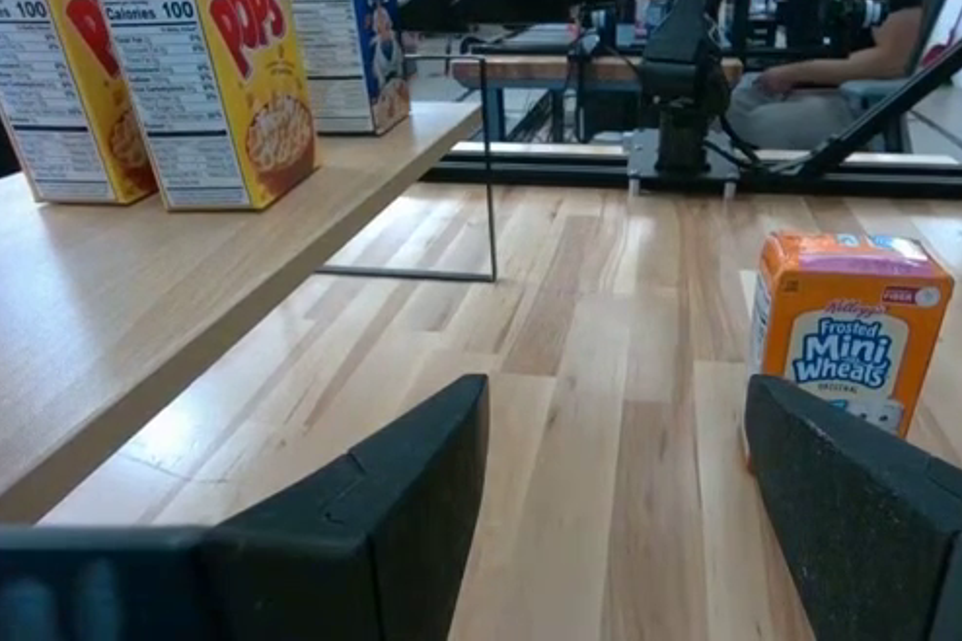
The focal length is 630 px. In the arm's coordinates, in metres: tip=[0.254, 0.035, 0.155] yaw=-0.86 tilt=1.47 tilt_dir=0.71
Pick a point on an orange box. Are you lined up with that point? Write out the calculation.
Orange box: at (851, 293)
Going straight down, the gripper lands: below the image
Gap right in the image ≈ 0.113 m
Gap up in the image ≈ 0.159 m
Image right, in the arm's axes = (cos(yaw), sin(yaw)) = (cos(-0.86), sin(-0.86)) = (0.652, -0.758)
Image up, in the arm's axes = (-sin(yaw), cos(yaw)) = (0.758, 0.652)
Move = gap right × image right + gap up × image up = 0.113 × (0.652, -0.758) + 0.159 × (0.758, 0.652) = (0.194, 0.018) m
Goal = tip + move = (0.254, 0.035) + (0.194, 0.018) = (0.448, 0.053) m
Distance to move = √(0.194² + 0.018²) = 0.195 m
Lined up (within 0.02 m)? 0.195 ≥ 0.02, so no
